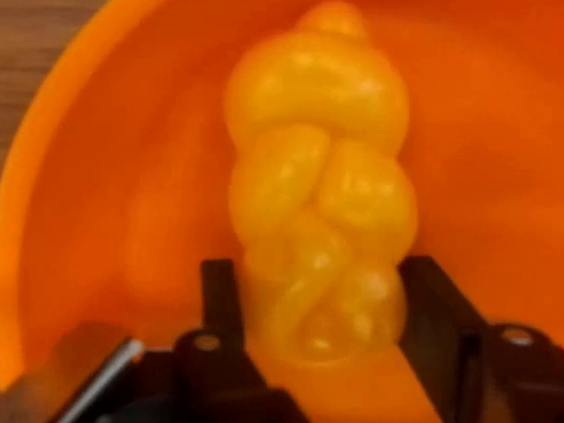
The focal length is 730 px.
1. Which is more close to camera, the spot at (296, 80) or the spot at (103, 364)?
spot at (103, 364)
2. Work out how far the spot at (226, 141) is from the camera's viewpoint. Use centimetres. Just the number.
17.6
3. Along the viewing direction, how far away is the spot at (261, 271), in centimetres? Just the number.
15.2
4. Please tell me the depth of the spot at (476, 355) as seen from the camera. Use centimetres. Just the number.
13.5
5. How far do you reckon the spot at (549, 350) is from the spot at (261, 271), in centimetres? Just the number.
5.6
6. Next: the spot at (549, 350) or the spot at (533, 110), which is closer to the camera?
spot at (549, 350)
